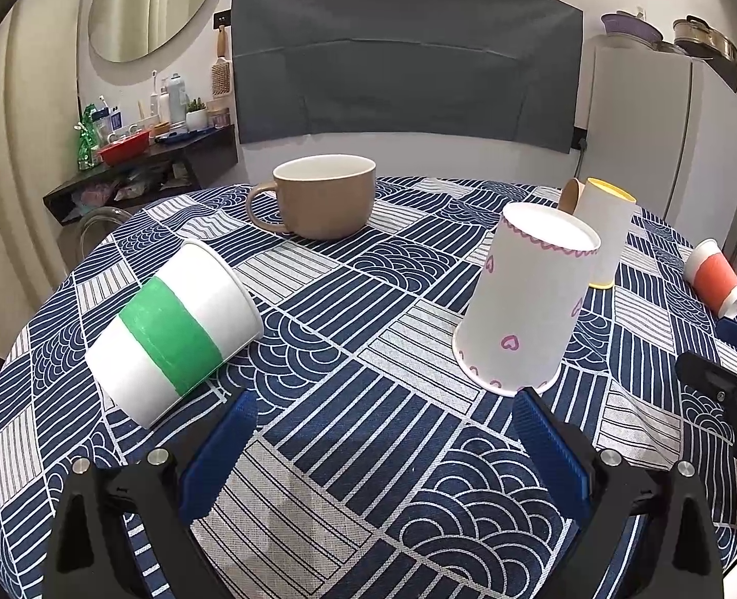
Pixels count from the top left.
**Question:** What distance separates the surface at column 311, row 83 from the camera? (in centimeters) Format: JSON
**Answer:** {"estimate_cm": 79.2}

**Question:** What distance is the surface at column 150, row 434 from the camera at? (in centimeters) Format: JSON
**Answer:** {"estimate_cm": 13.6}

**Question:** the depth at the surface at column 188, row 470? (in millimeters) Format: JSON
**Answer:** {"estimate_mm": 61}

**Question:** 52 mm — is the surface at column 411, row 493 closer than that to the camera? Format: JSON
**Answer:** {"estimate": false}

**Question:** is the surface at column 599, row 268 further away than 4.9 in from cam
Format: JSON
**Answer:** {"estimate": true}

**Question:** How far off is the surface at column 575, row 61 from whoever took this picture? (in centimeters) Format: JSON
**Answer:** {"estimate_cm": 70.0}

